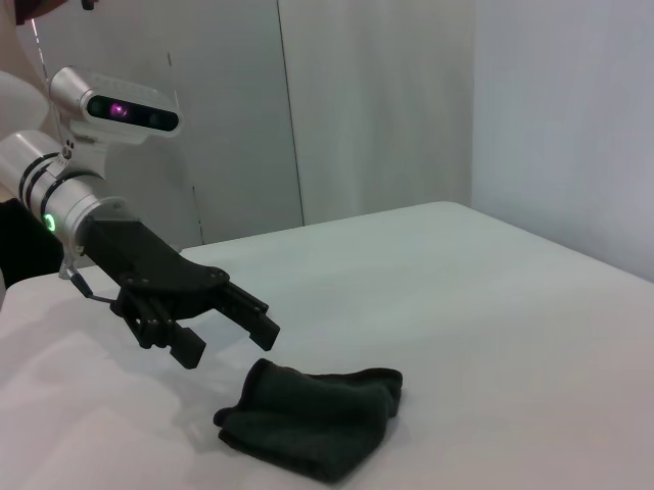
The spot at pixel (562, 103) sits 0.729 m from the camera.
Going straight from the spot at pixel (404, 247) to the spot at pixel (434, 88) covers 0.491 m.
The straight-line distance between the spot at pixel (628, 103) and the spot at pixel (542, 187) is 0.167 m.
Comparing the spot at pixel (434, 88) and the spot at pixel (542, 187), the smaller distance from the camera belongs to the spot at pixel (542, 187).
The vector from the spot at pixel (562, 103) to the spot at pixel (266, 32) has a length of 1.132 m.
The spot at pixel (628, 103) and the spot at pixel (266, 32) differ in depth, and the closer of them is the spot at pixel (628, 103).
